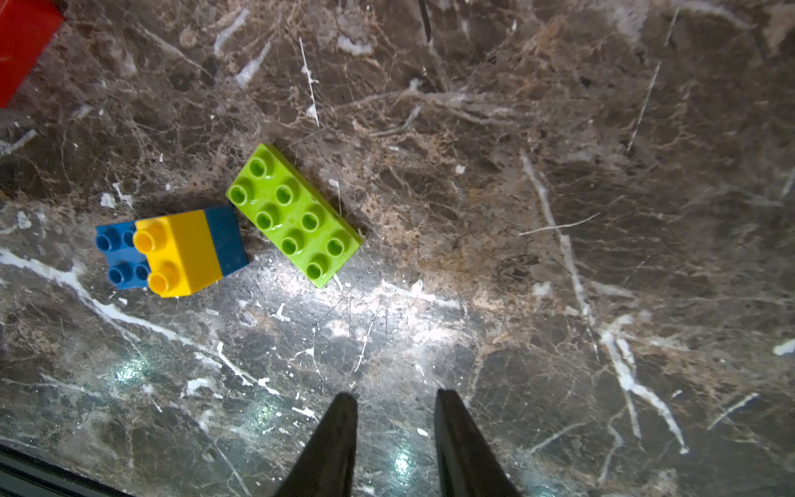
In the real world, how wide is the lime-green brick near <271, 194>, in millimeters? No need to be exact. Spell it out.
thirty-three millimetres

I need to know which of the yellow brick near <172, 239> and the blue brick near <128, 273> is farther from the camera.
the blue brick

Depth to the lime-green brick near <271, 194>, please. In millimeters, please. No need to be exact. Spell it out.
one hundred thirty-three millimetres

